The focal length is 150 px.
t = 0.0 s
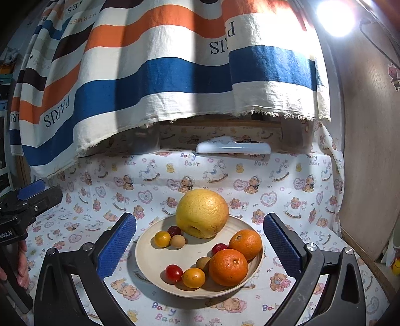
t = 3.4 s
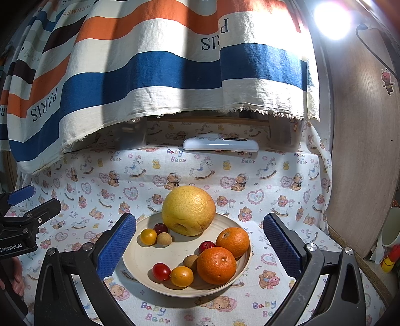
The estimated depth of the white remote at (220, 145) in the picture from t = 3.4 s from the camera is 271 mm.
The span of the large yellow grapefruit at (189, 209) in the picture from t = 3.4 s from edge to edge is 85 mm.
